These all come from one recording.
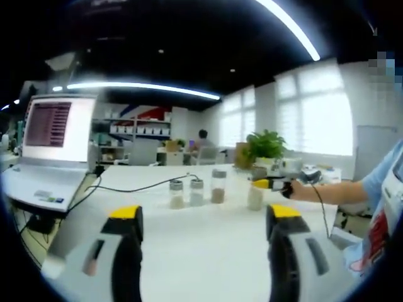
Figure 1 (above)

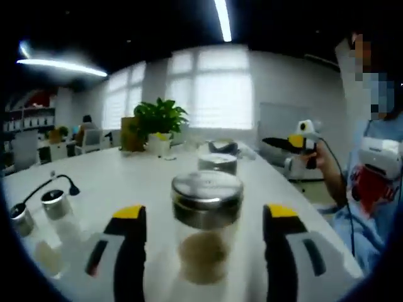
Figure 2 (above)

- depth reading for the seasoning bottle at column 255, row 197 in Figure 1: 39 cm
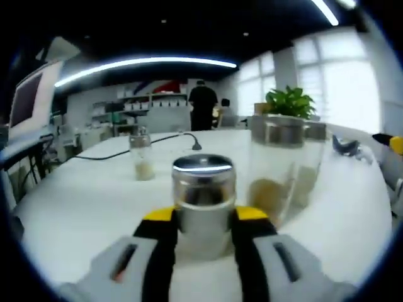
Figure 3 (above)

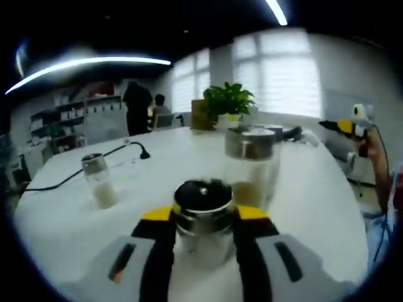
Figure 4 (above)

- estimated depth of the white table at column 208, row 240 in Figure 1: 25 cm
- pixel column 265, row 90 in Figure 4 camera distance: 206 cm
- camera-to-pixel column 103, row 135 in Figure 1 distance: 285 cm
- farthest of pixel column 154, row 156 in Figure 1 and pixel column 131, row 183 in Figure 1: pixel column 154, row 156 in Figure 1
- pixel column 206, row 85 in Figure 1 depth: 363 cm
